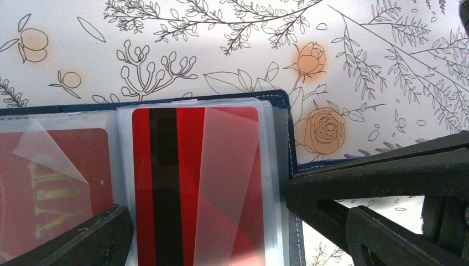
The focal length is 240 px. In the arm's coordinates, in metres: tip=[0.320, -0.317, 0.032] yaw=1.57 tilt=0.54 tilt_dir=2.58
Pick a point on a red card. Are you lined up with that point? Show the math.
Red card: pixel (182, 183)
Spot straight below the gripper: (233, 211)
Offset right in the picture ≈ -0.022 m
Offset up in the picture ≈ 0.014 m
Picture right, in the arm's axes = (cos(yaw), sin(yaw)) = (cos(1.57), sin(1.57)) = (0.001, 1.000)
Picture up, in the arm's axes = (-sin(yaw), cos(yaw)) = (-1.000, 0.001)
Move = offset right × picture right + offset up × picture up = -0.022 × (0.001, 1.000) + 0.014 × (-1.000, 0.001) = (-0.014, -0.022) m
New position = tip + move = (0.320, -0.317) + (-0.014, -0.022) = (0.306, -0.339) m
Length of the move = √((-0.014)² + (-0.022)²) = 0.026 m
Lined up (within 0.02 m)? 0.026 ≥ 0.02, so no
